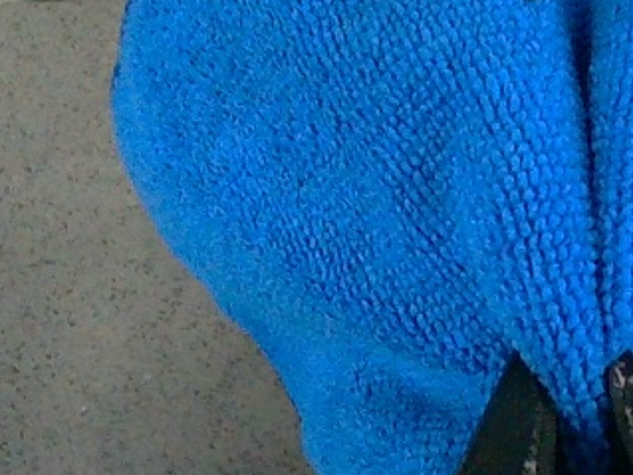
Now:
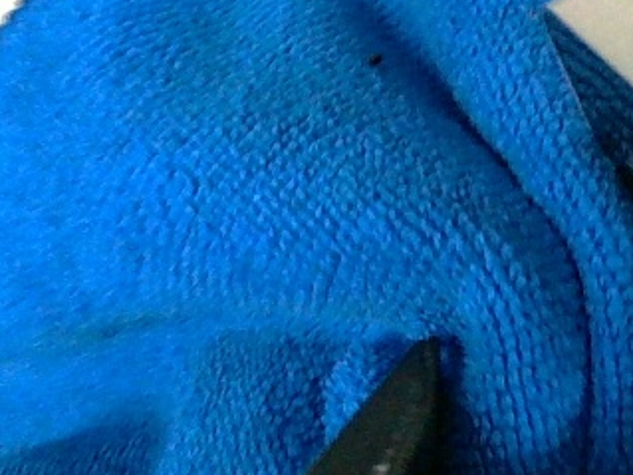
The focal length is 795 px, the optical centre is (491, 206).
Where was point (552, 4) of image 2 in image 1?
moved
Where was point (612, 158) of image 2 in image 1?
moved
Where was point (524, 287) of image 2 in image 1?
moved
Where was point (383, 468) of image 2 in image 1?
moved
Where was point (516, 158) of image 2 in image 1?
moved
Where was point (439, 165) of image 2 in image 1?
moved
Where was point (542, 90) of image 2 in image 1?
moved
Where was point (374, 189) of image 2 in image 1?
moved
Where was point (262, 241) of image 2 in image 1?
moved
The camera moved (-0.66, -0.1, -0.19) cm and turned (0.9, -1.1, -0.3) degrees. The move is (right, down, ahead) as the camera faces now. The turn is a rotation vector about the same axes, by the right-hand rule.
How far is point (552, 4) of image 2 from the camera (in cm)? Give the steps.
Match in image 1: it moved, so can't triangulate
Estimated depth: about 10.0 cm
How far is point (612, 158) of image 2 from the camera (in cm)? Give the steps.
Match in image 1: it moved, so can't triangulate
Estimated depth: about 9.6 cm
